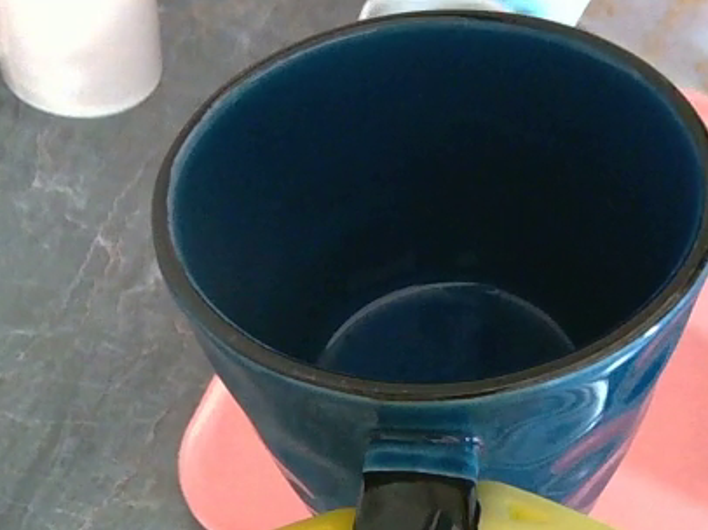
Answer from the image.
The nearer to the camera, of the spot at pixel (628, 0) and the spot at pixel (370, 176), is the spot at pixel (370, 176).
Of the spot at pixel (621, 476) and the spot at pixel (449, 46), the one with the larger depth is the spot at pixel (621, 476).
Measured in 3D, the distance from the spot at pixel (625, 224) to the spot at pixel (628, 0) is 51 cm.
In camera coordinates, the spot at pixel (625, 224) has a depth of 13 cm.
The distance from the camera to the spot at pixel (393, 487) is 8 cm.
